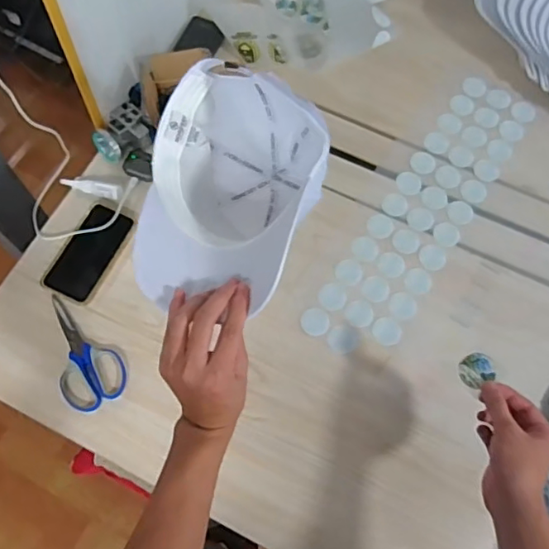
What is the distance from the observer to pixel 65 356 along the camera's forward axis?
78.4cm

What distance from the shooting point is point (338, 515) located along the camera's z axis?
725mm

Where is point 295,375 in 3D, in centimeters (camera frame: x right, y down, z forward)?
(3.0, 14.6, 79.3)

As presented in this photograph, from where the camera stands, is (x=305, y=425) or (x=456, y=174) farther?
(x=456, y=174)

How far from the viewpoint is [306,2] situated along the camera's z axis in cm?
102.7

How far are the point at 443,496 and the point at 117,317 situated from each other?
51.5cm

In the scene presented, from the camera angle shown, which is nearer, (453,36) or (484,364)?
(484,364)

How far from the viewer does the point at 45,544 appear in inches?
54.23

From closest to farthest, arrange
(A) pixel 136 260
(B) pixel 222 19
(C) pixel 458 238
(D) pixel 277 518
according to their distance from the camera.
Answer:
(A) pixel 136 260, (D) pixel 277 518, (C) pixel 458 238, (B) pixel 222 19

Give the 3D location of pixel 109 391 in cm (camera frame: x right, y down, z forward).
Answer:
(-23.3, 16.5, 77.3)

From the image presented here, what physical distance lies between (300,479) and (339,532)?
0.263 feet

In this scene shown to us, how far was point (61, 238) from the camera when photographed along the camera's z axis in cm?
85.6

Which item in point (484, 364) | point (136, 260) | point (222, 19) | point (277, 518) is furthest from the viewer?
point (222, 19)

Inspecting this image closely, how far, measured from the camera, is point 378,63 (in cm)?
99.4

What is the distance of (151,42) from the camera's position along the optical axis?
0.920 m

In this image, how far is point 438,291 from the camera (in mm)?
837

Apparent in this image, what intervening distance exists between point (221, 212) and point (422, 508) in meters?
0.464

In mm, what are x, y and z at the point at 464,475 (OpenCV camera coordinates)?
(253, 269, 737)

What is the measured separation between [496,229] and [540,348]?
7.68 inches

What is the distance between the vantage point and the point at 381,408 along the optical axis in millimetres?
773

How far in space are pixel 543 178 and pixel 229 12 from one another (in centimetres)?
61.6

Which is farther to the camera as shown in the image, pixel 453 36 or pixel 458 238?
pixel 453 36

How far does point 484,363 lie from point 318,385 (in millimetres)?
245
